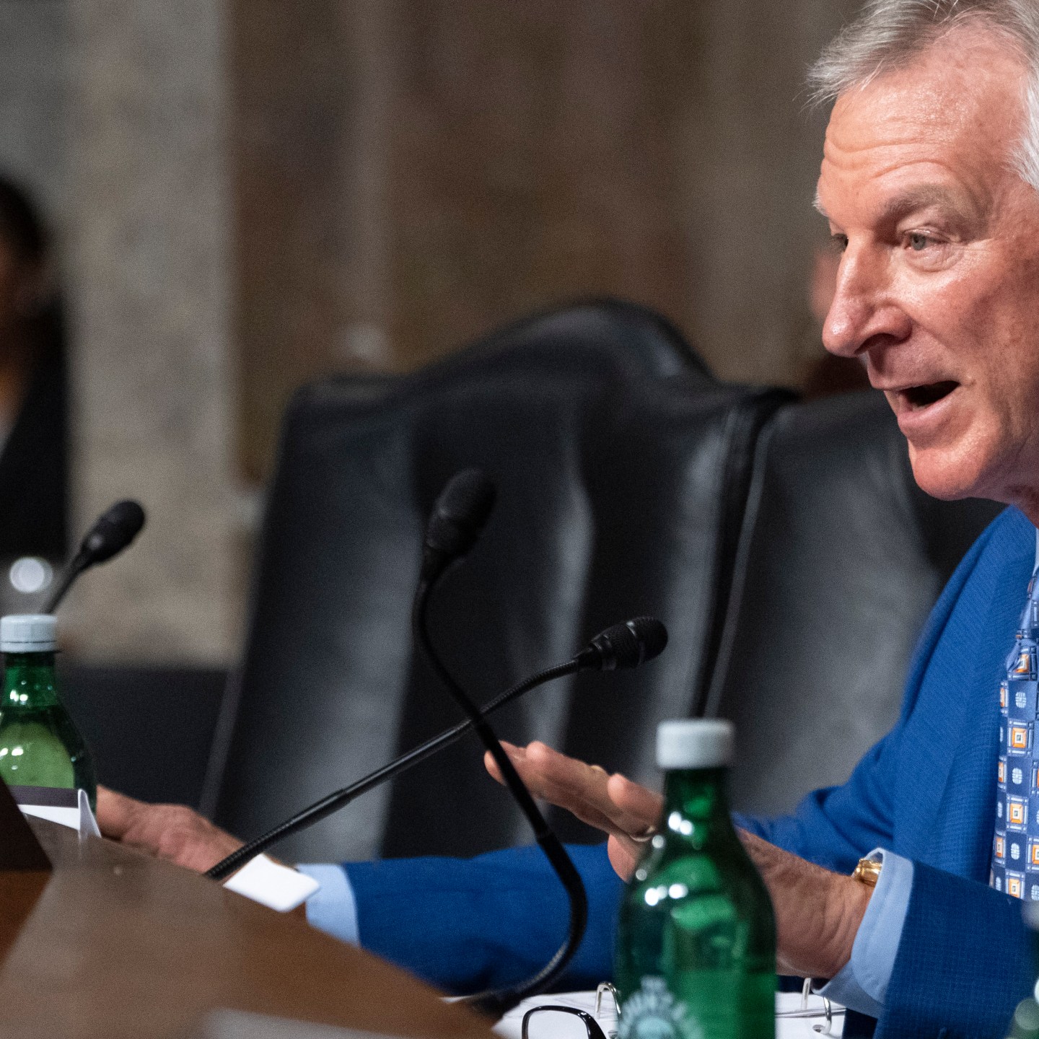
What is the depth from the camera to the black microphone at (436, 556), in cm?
416.3
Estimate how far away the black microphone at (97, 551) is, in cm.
447.0
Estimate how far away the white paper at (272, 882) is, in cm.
428.6
